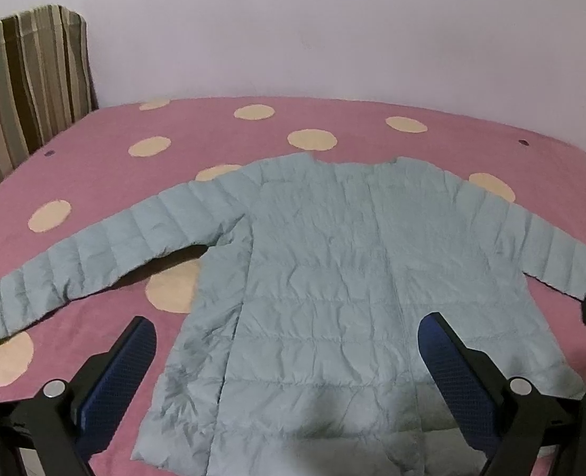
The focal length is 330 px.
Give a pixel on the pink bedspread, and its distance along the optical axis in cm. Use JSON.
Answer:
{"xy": [389, 128], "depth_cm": 76.1}

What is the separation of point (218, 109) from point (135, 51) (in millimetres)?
412

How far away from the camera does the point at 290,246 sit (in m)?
0.434

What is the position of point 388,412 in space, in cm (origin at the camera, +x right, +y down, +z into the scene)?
(8.9, 16.1, 26.1)

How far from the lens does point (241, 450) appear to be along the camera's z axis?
23.5 cm

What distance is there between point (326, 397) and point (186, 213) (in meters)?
0.338

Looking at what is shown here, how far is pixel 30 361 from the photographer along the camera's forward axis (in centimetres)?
29.0

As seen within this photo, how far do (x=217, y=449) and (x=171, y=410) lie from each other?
5.9 centimetres

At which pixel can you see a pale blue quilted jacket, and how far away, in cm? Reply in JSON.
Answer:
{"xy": [336, 298], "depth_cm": 36.9}

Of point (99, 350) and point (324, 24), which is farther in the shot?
point (324, 24)

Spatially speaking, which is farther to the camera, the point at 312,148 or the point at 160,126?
the point at 160,126

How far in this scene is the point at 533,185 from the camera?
0.599 metres

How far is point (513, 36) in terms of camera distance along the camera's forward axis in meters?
0.660

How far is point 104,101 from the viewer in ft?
3.344

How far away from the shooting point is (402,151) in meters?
0.677

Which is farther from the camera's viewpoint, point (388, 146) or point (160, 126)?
point (160, 126)

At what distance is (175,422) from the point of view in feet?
0.823

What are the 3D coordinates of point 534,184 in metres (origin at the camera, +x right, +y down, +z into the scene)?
(0.568, -0.120, 0.602)

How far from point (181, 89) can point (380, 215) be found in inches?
32.70
